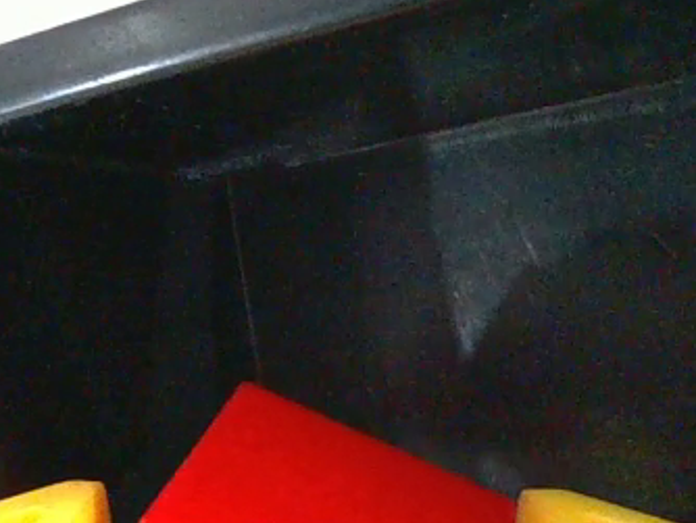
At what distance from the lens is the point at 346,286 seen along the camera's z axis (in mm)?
161

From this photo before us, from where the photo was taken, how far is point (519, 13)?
3.39 inches

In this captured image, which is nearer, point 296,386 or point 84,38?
point 84,38

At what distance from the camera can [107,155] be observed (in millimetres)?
124

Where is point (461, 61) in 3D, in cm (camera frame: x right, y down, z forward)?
(1.4, -2.5, 10.3)

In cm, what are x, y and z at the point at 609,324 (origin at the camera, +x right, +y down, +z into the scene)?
(4.6, 1.1, 14.7)

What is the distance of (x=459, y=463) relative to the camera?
0.514 feet

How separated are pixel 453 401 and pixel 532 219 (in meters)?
0.037

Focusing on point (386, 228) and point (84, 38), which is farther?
point (386, 228)

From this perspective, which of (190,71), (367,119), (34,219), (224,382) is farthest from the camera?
(224,382)

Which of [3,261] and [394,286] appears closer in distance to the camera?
[3,261]

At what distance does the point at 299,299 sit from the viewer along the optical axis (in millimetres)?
163

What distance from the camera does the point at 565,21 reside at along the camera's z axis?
9.3cm

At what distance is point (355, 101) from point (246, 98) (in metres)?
0.019

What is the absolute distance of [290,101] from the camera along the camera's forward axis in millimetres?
111

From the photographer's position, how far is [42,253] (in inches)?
4.45

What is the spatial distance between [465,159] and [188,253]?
54 millimetres

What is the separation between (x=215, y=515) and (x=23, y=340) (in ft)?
0.119

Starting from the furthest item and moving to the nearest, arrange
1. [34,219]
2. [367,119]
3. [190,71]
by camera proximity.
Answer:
[367,119] > [34,219] > [190,71]

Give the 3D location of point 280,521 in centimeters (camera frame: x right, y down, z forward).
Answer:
(-0.8, 3.0, 9.7)

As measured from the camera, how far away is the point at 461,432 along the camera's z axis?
0.513 ft

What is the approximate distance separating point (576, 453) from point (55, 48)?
11.1cm
